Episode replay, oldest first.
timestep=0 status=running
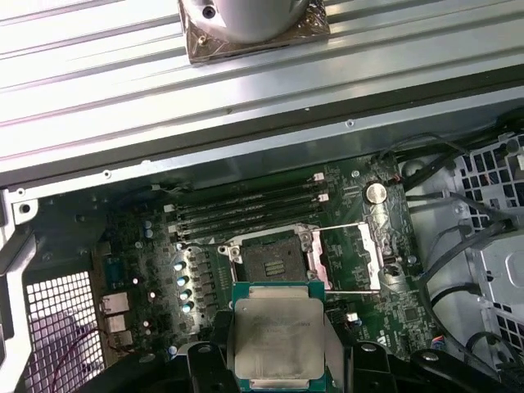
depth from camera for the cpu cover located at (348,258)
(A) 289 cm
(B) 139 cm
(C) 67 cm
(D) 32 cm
D
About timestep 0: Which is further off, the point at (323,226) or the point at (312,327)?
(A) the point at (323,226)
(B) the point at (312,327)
A
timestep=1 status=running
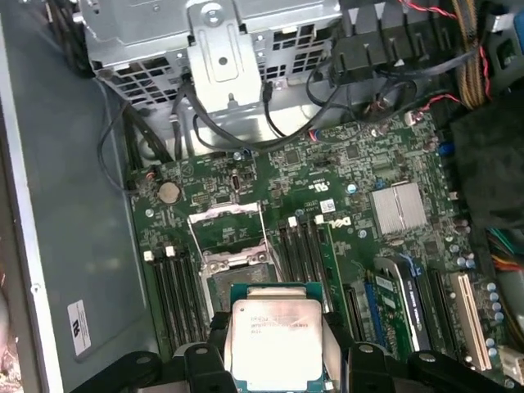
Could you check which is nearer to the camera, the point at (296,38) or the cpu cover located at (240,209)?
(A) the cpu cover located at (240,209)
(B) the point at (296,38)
B
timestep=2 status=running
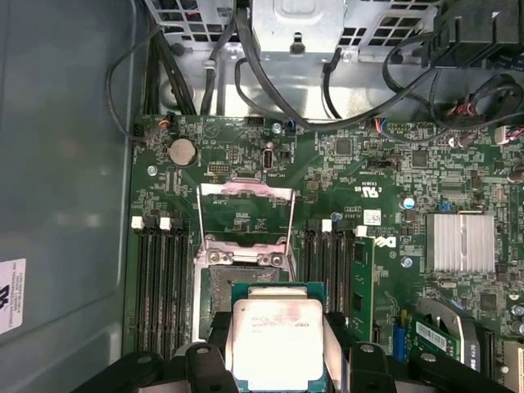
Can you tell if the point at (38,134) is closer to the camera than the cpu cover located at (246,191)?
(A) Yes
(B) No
A
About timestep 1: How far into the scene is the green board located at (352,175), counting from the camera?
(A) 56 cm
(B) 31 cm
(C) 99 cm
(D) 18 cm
B
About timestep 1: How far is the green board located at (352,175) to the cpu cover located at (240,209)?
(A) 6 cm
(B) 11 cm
B
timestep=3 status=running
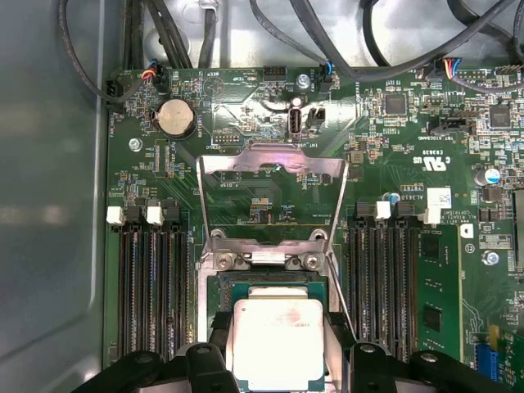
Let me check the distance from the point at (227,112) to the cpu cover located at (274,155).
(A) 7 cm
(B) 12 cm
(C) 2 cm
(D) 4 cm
D
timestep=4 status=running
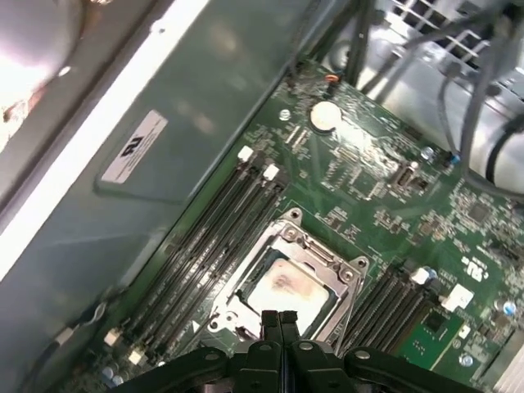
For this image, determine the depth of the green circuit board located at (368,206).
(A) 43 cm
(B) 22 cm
B
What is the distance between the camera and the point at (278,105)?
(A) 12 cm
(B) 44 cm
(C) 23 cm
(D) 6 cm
C
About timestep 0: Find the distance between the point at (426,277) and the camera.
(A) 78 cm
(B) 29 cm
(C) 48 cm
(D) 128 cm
B
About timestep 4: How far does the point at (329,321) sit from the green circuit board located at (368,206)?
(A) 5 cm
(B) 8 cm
B
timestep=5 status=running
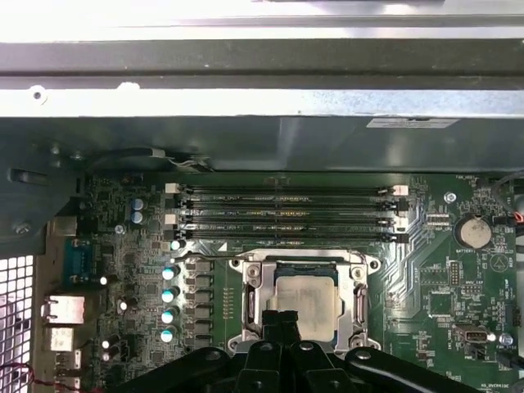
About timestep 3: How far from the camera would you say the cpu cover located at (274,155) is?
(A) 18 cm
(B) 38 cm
A
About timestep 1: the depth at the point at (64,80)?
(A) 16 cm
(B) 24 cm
B
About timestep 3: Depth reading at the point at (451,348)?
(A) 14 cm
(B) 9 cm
A
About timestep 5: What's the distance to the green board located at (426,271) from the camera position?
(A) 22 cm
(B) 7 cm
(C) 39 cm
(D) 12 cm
A
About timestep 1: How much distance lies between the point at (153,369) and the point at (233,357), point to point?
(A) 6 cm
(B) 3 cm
A
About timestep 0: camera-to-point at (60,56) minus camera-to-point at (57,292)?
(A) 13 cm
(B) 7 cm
A
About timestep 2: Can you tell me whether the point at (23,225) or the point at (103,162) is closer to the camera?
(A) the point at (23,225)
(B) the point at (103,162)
A
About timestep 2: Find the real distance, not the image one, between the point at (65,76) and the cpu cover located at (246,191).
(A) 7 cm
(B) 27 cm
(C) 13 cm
C
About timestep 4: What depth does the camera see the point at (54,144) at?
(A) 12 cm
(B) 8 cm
B
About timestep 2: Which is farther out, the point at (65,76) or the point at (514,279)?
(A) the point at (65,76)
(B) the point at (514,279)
B
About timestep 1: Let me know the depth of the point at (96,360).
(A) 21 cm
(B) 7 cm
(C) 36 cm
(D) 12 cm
A
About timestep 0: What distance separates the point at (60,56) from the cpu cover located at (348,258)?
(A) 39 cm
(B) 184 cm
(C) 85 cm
A
